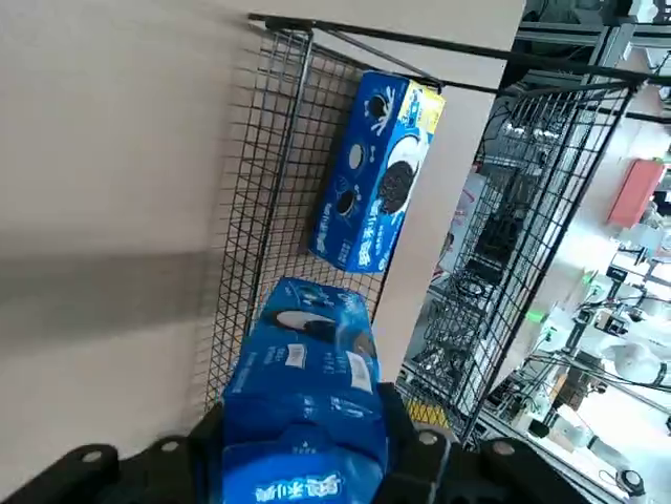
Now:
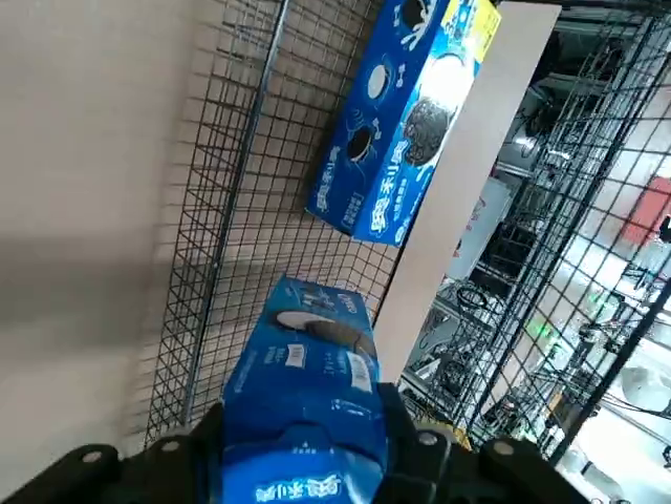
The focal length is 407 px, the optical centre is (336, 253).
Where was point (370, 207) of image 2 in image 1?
[357, 249]
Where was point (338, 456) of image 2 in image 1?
moved
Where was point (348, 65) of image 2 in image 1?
[333, 143]
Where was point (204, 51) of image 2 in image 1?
[231, 158]
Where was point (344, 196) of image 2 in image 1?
[337, 242]
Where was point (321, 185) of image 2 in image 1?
[319, 232]
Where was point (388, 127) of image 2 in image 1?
[366, 191]
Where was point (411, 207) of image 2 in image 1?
[389, 243]
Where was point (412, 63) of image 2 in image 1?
[379, 145]
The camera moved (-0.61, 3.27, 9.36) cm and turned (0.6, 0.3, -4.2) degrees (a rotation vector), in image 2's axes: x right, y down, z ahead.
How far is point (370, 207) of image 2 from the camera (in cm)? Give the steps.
Same point in image 1: (357, 249)
Lens distortion: small
Corrected for the turn = (357, 249) rotated by (-0.6, -0.3, 4.2) degrees = (355, 255)
Shift in y = 255 - 207 = 48 px
Pixels from centre = 255 - 253 = 2 px
Depth = (focal length * move down - pixels from centre * move ahead) / shift = (407 * 3.27 - 2 * 9.36) / 48 = (1330.89 - 18.72) / 48 = 1312.17 / 48 = 27.3 cm
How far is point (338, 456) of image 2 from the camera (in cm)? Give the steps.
Same point in image 1: it moved, so can't triangulate
Depth: about 11.2 cm
